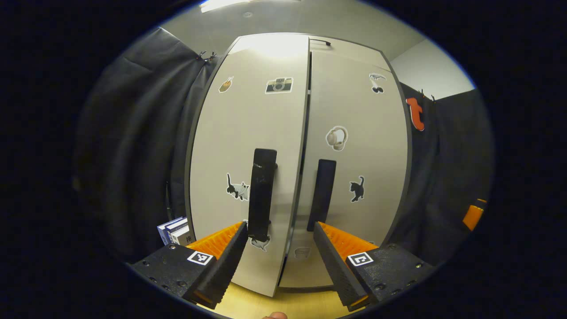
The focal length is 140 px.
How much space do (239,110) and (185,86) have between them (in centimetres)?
73.0

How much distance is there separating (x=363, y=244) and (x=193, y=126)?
0.38 meters

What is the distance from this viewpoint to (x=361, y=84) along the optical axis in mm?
228

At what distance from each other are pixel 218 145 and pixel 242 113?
3.16 inches

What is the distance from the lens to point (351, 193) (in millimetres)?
220

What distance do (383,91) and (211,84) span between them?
40.5 cm

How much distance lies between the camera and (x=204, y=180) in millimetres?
252

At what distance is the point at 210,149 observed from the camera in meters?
0.25

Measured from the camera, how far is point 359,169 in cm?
22.0

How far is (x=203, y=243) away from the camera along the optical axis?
84 millimetres

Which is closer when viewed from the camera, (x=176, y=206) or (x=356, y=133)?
(x=356, y=133)

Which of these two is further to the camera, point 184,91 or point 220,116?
point 184,91

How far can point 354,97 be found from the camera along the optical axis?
22.8 cm

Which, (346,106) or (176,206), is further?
(176,206)

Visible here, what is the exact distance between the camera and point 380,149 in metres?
0.22

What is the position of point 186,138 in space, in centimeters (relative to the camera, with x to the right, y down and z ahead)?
(-53.4, -14.4, 63.8)

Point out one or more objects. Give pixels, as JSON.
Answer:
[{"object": "cabinet", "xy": [345, 48]}]

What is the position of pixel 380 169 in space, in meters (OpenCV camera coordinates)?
(0.177, 0.016, 0.214)
